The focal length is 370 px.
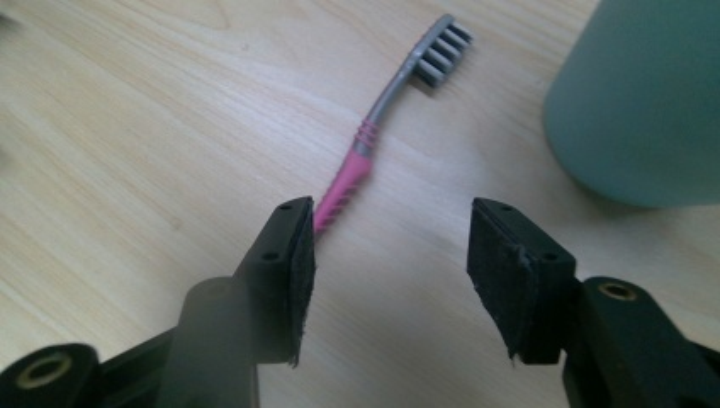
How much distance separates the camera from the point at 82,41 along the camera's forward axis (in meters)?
0.182

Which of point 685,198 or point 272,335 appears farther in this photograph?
point 685,198

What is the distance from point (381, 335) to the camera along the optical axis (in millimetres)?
142

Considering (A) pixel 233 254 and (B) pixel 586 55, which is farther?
(A) pixel 233 254

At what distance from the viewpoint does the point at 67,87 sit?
0.179m

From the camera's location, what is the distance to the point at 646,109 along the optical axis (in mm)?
86

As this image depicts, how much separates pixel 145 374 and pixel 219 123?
0.410 feet

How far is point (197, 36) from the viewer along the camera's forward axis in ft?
0.570

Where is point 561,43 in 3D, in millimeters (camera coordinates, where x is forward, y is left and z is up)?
(152, -84, 66)

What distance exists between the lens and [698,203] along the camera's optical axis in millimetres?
114

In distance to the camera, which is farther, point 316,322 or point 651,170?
point 316,322

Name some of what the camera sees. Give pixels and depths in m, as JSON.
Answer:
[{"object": "toothbrush", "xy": [354, 169], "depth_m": 0.143}]

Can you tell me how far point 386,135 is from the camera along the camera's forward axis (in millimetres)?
154

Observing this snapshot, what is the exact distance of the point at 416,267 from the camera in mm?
144

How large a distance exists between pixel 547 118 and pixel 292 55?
110 mm

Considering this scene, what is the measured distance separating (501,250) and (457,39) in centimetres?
10.5

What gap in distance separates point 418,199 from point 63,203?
161mm

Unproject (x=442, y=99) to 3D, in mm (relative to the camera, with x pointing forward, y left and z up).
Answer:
(154, -35, 43)
